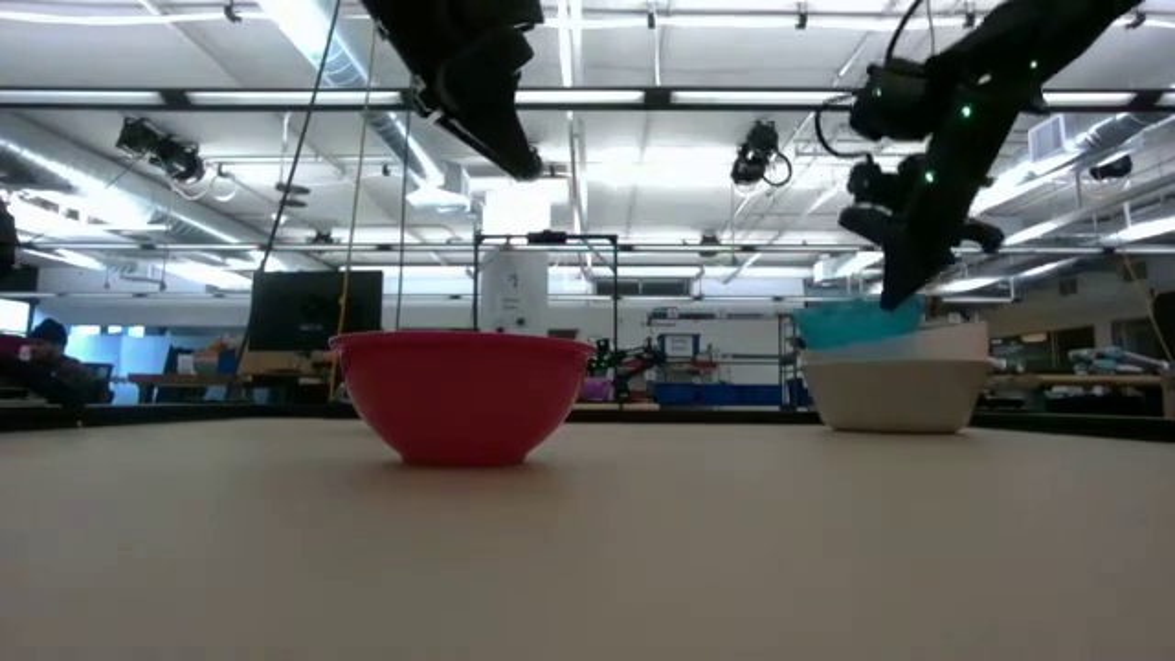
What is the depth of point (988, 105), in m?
0.499
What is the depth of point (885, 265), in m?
0.593
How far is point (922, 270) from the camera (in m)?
0.564
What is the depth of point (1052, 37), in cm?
46.9
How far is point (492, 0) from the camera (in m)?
0.428
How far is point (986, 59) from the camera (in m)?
0.504
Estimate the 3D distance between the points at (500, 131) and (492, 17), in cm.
7.8
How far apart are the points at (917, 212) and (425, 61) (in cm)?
44.4
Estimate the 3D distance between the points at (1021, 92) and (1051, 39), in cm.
4.1
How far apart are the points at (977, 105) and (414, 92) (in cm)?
47.1
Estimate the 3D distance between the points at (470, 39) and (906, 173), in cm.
41.0
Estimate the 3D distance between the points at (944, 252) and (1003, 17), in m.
0.201
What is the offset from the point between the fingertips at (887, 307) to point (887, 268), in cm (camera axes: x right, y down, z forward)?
-1.0, -3.7, -2.0
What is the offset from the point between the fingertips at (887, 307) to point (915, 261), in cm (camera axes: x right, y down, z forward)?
-0.1, -4.1, -5.3
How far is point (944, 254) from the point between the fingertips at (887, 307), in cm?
7.3
